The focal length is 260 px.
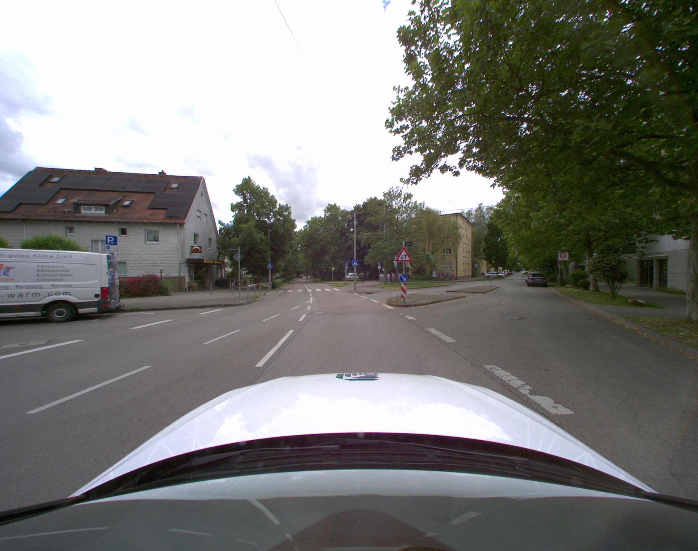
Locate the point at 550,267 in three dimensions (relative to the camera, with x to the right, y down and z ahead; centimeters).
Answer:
(2888, -99, 3836)

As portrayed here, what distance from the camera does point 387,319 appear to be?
880cm

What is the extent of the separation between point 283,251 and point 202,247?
8.81m

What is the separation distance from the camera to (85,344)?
631 centimetres

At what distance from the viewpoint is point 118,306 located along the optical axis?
34.8 feet

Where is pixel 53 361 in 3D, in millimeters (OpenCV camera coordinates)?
(-5747, 1659, 5004)

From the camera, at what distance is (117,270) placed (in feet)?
36.3

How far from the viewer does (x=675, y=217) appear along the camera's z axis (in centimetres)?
1491

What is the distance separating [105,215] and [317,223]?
149 feet

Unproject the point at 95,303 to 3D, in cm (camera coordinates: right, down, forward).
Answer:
(-952, 108, 963)

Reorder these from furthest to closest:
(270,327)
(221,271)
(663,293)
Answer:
(221,271)
(663,293)
(270,327)

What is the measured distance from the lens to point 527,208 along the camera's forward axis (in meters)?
17.7

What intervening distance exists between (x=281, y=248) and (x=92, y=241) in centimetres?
1662

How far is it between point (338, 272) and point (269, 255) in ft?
107

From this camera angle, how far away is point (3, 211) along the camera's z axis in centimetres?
2155

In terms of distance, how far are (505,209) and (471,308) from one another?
11.0 metres

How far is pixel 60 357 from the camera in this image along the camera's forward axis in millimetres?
5231

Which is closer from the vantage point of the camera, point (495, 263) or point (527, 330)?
point (527, 330)

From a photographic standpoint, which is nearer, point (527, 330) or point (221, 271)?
point (527, 330)

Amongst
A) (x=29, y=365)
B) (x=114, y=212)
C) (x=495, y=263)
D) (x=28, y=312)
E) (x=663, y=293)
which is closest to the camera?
(x=29, y=365)

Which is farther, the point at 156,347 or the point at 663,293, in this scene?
the point at 663,293

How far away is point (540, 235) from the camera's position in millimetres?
17739

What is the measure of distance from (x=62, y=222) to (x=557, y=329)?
112 ft
